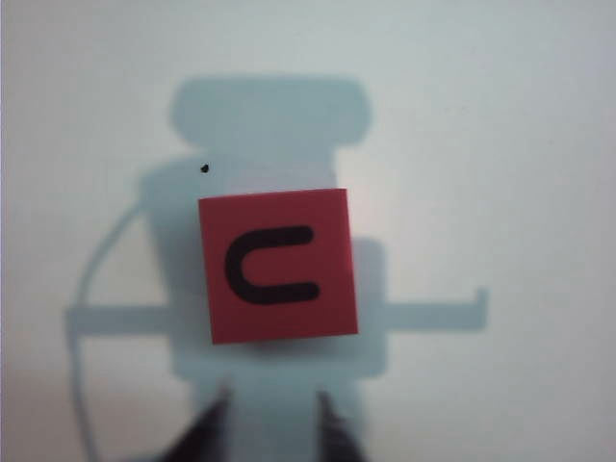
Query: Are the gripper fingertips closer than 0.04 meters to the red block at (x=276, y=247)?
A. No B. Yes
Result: A. No
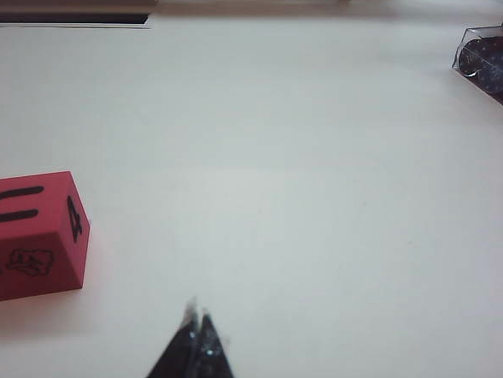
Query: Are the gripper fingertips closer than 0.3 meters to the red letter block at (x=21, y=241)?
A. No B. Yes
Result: B. Yes
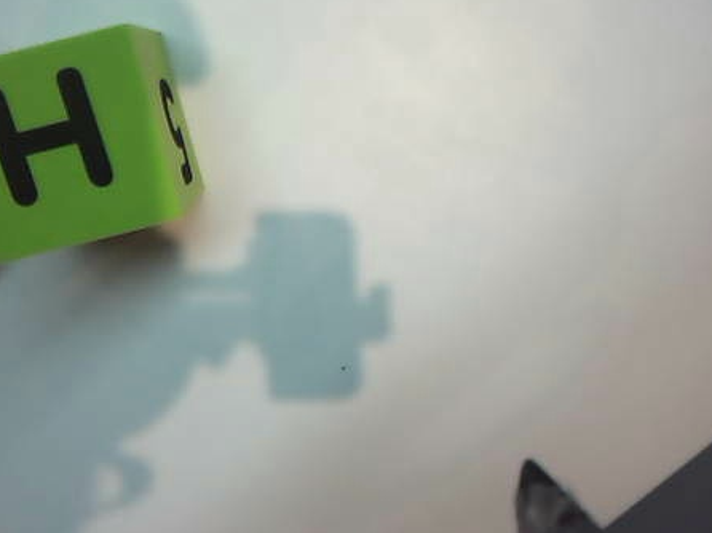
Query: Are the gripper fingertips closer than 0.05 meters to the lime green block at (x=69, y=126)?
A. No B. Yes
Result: A. No
